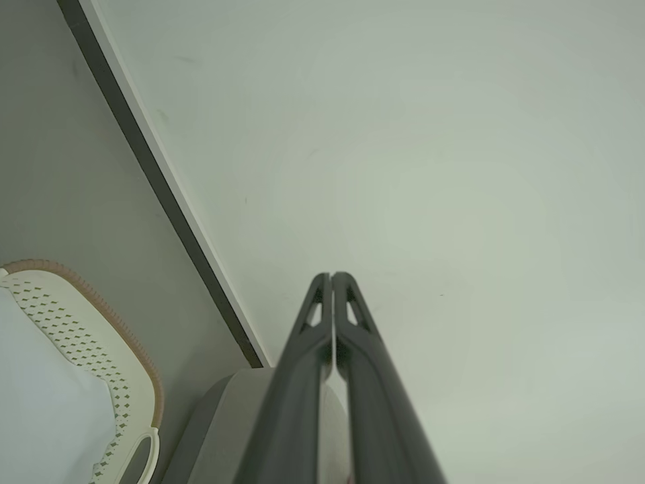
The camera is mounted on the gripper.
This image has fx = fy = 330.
Say the depth of the spot at x=215, y=198. Tell me briefly. Answer: Approximately 73.2 cm.
which one is more distant the spot at x=378, y=117 or the spot at x=488, y=347
Answer in a sentence. Answer: The farther one is the spot at x=488, y=347.
what is distance of the spot at x=506, y=304 to the camera
Tell me briefly. Answer: About 78.9 cm from the camera.
am i right that the spot at x=599, y=288 is further from camera than the spot at x=556, y=172
Write 1 for yes and 0 for no. Answer: 1
How far does the camera sit from the spot at x=515, y=112? Answer in a sentence. Answer: I'd say 58.0 cm.
Measure the straight-line distance from the spot at x=215, y=198 to the spot at x=556, y=172. Answer in a sentence. Answer: My estimate is 69.6 cm.
The spot at x=378, y=117 is how far from the spot at x=515, y=112? Tell me briefly. Answer: Close to 24.1 cm.
